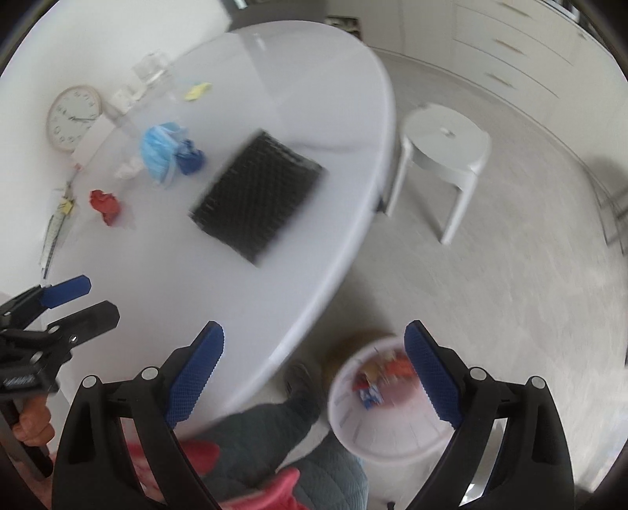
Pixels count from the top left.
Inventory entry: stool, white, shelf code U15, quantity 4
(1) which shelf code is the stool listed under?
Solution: The stool is listed under shelf code U15.
(2) Next: the dark blue crumpled scrap at (190,157) or the yellow scrap at (198,91), which is closer to the camera?
Solution: dark blue crumpled scrap
(3) how far behind the black textured square mat at (256,192), depth-wise, is the white trash bin at (345,423), in centimetres?
Solution: 17.6
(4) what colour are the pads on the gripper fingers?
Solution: The finger pads are blue.
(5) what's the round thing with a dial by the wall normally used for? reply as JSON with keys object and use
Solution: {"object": "clock", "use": "telling the time"}
(6) From the camera, how far is the light blue face mask at (159,148), in centimetres?
Solution: 29.4
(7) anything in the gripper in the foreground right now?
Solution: no, nothing between the jaws
(8) Taking depth into account, what's the distance between the light blue face mask at (159,148) and the dark blue crumpled scrap at (190,157), in centimetres?
Solution: 8.5
